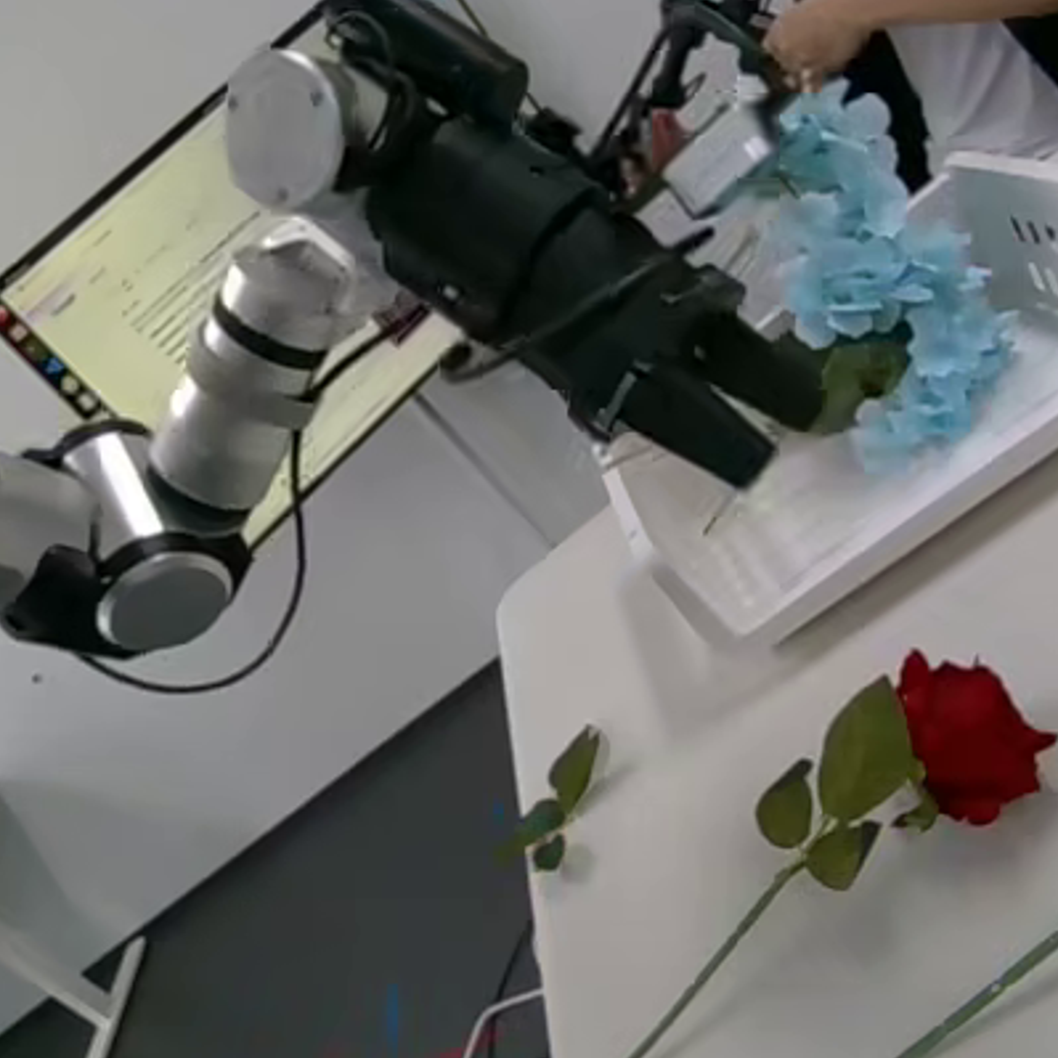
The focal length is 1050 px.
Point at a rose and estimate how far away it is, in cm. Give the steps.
Pixel: (971, 741)
Edge pixels: (900, 675), (1022, 797)
Span in pixels = sqrt((1022 - 900)^2 + (797 - 675)^2) = 173 px
True span: about 8.1 cm
Depth = focal length * true span / span in pixels = 1050 * 8.1 / 173 = 49.2 cm
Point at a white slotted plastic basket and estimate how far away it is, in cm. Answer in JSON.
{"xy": [812, 529], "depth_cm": 79.3}
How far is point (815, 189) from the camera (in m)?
0.734
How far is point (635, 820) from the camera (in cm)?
71.6
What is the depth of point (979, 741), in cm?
48.3
